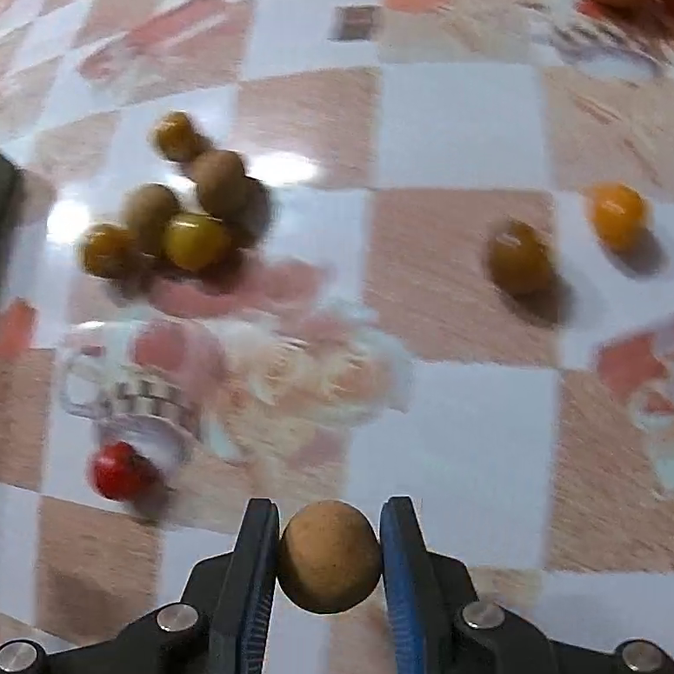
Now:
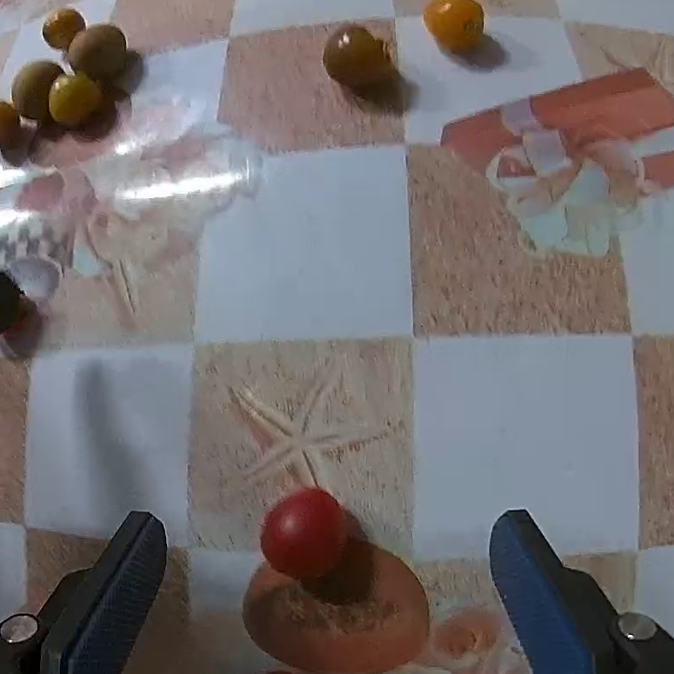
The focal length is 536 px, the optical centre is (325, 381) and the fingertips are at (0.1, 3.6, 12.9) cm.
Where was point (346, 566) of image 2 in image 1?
out of view
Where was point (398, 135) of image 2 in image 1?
[553, 356]
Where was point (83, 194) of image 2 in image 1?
[211, 359]
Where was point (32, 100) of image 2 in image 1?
[147, 232]
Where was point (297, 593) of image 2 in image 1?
out of view
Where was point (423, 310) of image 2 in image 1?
[554, 548]
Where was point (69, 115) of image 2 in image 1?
[191, 262]
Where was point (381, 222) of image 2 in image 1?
[527, 455]
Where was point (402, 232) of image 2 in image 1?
[545, 468]
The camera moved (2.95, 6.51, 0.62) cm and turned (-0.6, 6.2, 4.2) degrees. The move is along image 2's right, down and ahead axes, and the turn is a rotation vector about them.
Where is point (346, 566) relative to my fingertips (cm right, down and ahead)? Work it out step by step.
Same point in image 1: out of view, so can't triangulate
Depth ~ 14.3 cm
Right of the camera ~ 0.6 cm
Down from the camera ~ 5.1 cm
From the fingertips = (right, down, depth) - fingertips = (0.6, 5.1, 14.3) - (0.1, 3.6, 12.9) = (0.5, 1.5, 1.4) cm
Would closing now pinch that exact spot? maybe
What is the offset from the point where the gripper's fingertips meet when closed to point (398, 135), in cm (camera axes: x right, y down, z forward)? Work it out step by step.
Same point in image 1: (553, 356)
Lens distortion: too large to triangulate
Depth ~ 16.0 cm
Right of the camera ~ 2.4 cm
Down from the camera ~ -8.0 cm
From the fingertips = (right, down, depth) - fingertips = (2.4, -8.0, 16.0) - (0.1, 3.6, 12.9) = (2.3, -11.6, 3.1) cm
Would closing now pinch that exact spot? no
